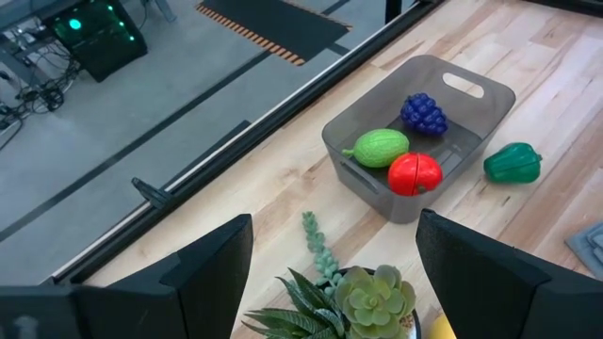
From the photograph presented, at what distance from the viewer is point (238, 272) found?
90 mm

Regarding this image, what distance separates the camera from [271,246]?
376mm

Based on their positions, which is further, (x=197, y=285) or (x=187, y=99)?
(x=187, y=99)

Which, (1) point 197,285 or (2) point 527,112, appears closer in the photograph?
(1) point 197,285

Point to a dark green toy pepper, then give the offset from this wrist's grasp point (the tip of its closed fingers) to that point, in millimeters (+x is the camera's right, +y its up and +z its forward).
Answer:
[513, 163], offset (223, 29, 227)

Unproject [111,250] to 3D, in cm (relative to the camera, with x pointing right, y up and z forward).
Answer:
(-25.9, -10.4, 40.6)

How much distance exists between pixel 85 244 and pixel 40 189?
61.5cm

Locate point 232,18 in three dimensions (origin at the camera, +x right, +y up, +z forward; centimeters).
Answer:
(-59.7, 127.2, 250.2)

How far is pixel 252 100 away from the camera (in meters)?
1.87

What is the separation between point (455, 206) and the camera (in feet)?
1.18

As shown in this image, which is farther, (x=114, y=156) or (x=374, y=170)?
(x=114, y=156)

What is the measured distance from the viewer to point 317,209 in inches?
15.48

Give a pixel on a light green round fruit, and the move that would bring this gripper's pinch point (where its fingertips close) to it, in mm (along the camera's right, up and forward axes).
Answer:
(382, 148), offset (85, 49, 265)

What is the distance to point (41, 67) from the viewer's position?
7.898ft

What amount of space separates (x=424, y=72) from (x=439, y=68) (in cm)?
2.1

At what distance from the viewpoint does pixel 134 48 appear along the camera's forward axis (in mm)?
2419

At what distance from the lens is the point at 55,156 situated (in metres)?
1.93

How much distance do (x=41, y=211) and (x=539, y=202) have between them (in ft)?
7.16

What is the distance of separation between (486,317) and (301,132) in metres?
0.42
